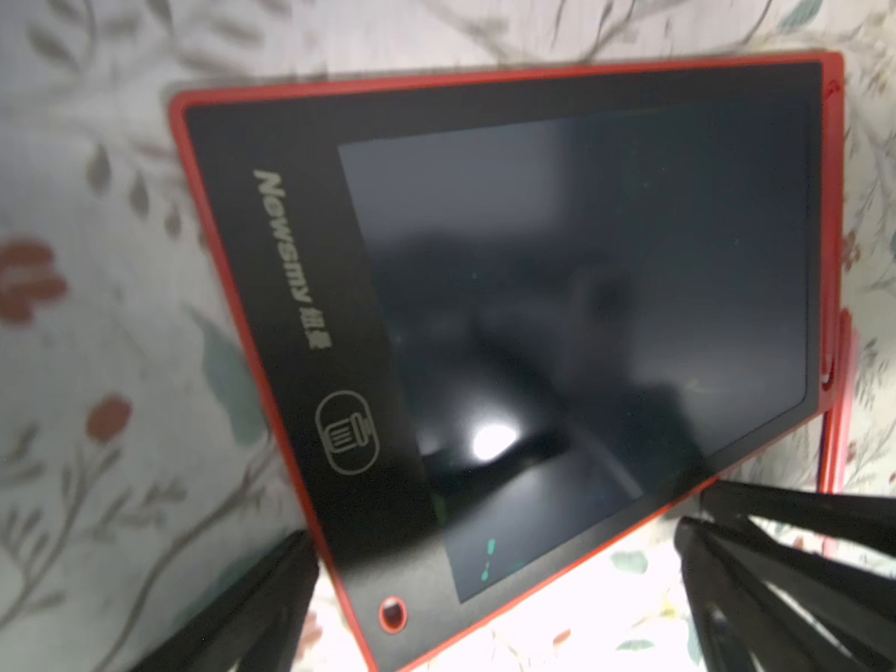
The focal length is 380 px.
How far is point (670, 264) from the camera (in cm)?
12.6
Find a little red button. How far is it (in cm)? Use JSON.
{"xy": [392, 614], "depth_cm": 10.1}
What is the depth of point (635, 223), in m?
0.117
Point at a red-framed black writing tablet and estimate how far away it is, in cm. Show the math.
Pixel: (570, 262)
Edges: (505, 72), (539, 585)
Span in the image = sqrt((539 - 505)^2 + (585 - 72)^2) = 514 px
Actual span ≈ 13.9 cm
Distance = focal length * actual span / span in the image = 380 * 13.9 / 514 = 10.3 cm
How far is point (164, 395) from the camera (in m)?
0.080
